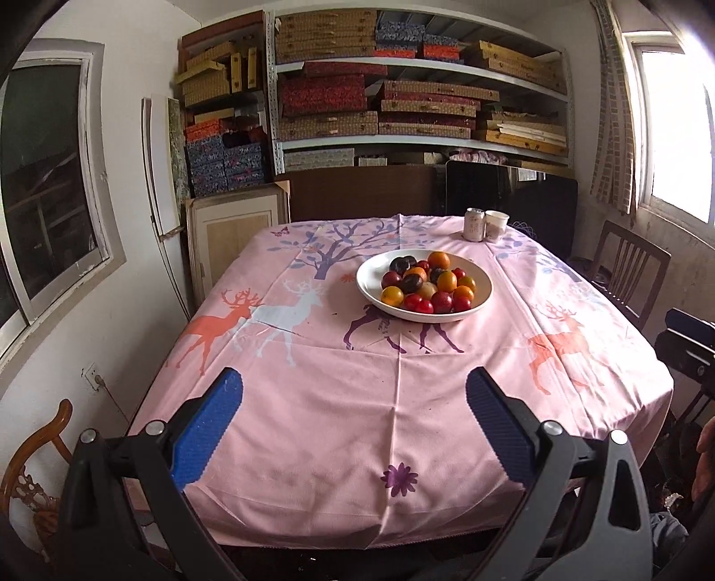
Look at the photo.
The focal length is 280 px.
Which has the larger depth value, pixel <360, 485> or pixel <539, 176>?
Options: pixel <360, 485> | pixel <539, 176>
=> pixel <539, 176>
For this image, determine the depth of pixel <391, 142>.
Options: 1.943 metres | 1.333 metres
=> 1.333 metres
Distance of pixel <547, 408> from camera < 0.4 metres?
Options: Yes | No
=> Yes
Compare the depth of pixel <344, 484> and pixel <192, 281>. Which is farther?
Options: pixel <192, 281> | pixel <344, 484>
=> pixel <192, 281>
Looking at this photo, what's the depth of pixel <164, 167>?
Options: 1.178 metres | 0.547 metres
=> 1.178 metres
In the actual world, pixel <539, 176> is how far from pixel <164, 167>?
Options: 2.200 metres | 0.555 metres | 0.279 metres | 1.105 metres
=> 2.200 metres
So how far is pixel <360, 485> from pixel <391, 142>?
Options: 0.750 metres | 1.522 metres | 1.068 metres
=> 1.522 metres
